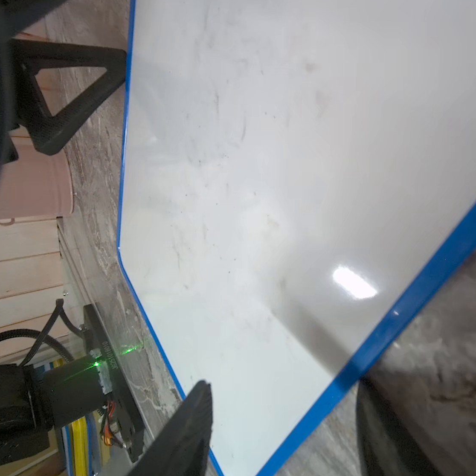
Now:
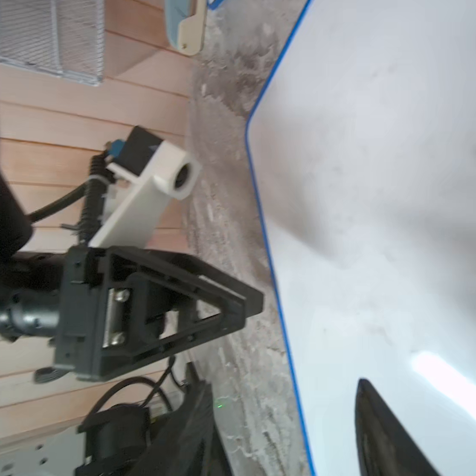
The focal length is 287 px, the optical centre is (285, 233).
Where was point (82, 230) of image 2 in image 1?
moved
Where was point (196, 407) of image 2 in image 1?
on the gripper
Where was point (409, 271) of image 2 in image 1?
[356, 221]
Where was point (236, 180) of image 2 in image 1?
hidden
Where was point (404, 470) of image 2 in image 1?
on the gripper
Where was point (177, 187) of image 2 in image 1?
moved
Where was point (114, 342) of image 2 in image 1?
moved
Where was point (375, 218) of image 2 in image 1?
[307, 133]
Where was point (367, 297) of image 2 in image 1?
[291, 256]
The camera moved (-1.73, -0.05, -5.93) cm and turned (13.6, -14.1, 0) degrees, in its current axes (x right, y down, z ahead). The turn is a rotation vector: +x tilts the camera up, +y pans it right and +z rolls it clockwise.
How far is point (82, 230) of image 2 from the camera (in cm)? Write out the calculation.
In image 1: it moved, so can't triangulate
Estimated depth ≈ 16.2 cm
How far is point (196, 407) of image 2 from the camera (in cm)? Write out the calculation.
In image 1: it moves with the camera, so can't triangulate
Estimated depth ≈ 7.4 cm
